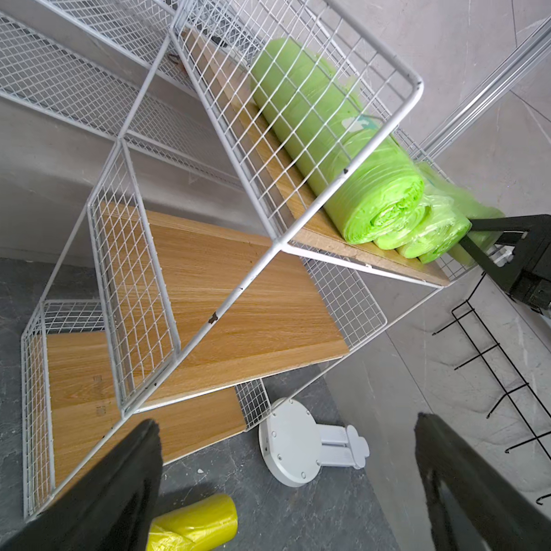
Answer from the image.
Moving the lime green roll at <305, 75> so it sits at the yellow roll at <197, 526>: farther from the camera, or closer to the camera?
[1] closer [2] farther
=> [2]
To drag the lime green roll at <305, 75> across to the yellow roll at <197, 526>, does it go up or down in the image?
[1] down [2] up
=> [1]
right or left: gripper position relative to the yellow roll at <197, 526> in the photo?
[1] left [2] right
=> [2]
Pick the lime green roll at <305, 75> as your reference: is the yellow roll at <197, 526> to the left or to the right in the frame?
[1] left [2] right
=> [1]
